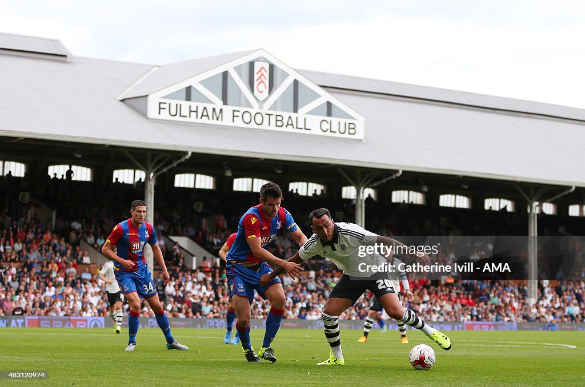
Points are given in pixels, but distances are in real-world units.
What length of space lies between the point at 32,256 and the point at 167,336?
18.0 m

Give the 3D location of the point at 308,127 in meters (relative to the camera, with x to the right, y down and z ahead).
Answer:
(0.67, -2.73, 35.47)

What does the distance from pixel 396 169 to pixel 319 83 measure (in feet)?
37.4

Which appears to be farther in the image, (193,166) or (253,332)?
(193,166)

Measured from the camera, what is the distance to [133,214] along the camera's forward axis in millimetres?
13539

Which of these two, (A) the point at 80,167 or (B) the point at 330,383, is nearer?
(B) the point at 330,383

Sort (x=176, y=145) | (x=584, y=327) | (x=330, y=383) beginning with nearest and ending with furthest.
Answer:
(x=330, y=383), (x=176, y=145), (x=584, y=327)

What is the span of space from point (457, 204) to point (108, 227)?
20.6 m

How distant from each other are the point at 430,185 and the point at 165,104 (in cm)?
1768

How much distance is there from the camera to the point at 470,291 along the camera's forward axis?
3612 cm

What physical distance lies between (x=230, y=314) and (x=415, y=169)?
18721 mm

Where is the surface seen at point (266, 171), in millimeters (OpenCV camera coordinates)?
(-1247, -1055, 41438)

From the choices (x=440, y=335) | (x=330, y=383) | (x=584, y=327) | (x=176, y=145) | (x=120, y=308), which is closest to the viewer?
(x=330, y=383)

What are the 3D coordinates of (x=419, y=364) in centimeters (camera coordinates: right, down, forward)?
(155, 208, 1052)

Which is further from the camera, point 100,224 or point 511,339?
point 100,224

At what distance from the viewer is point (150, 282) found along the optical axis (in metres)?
13.9

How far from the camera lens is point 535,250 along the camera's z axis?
3981 centimetres

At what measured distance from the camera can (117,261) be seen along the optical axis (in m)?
13.6

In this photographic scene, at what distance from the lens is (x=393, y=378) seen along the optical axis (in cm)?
941

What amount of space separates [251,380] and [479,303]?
28.7 meters

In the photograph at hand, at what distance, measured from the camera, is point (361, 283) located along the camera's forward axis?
429 inches

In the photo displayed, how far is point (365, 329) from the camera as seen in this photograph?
65.2ft

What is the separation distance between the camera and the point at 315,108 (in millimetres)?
35812
